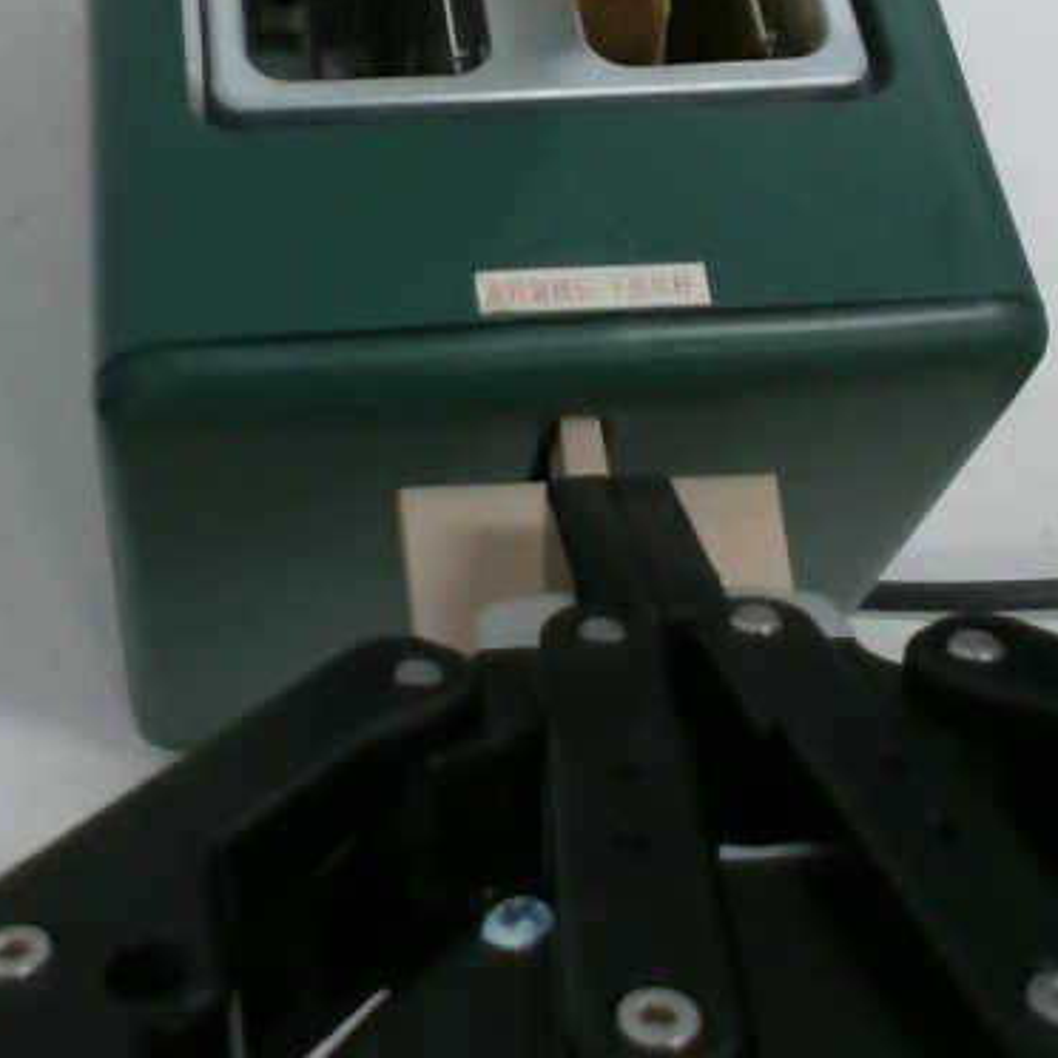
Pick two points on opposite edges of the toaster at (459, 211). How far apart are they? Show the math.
Real size ~ 12.1 cm
Endpoints: (97, 219), (1001, 200)
Size in pixels = sqrt((1001 - 97)**2 + (219 - 200)**2) = 904 px
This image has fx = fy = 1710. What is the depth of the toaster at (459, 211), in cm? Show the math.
Depth = focal length * real size / size in pixels = 1710 * 12.1 / 904 = 22.9 cm
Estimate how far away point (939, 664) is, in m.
0.14
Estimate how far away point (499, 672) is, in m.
0.15
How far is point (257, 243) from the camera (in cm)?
22.2
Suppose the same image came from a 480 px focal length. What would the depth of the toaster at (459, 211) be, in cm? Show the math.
Depth = focal length * real size / size in pixels = 480 * 12.1 / 904 = 6.4 cm
